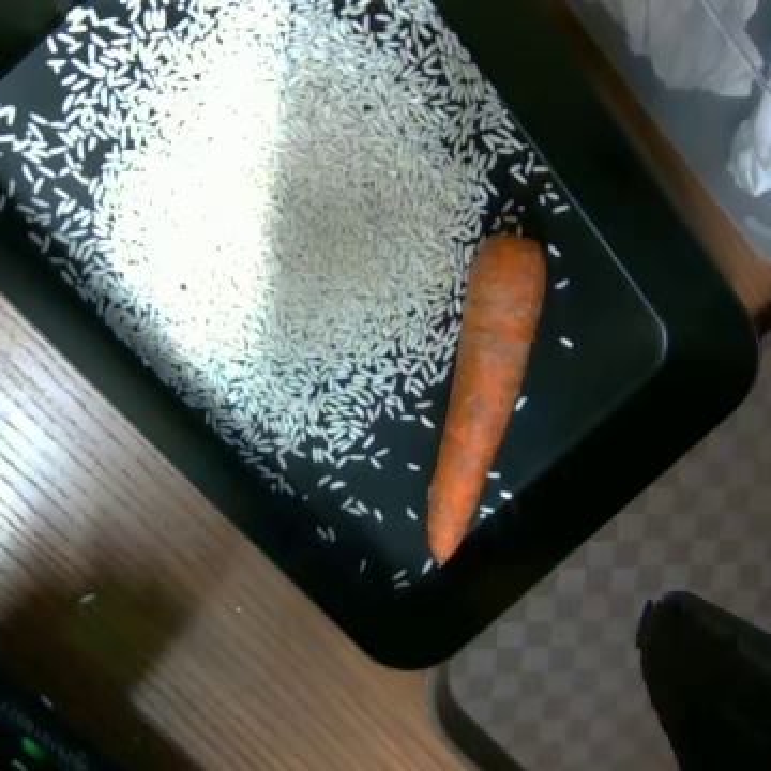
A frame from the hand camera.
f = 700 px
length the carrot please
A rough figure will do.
12 centimetres
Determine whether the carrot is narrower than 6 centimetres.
Yes
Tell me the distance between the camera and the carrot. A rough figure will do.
25 centimetres
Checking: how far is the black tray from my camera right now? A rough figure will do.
29 centimetres
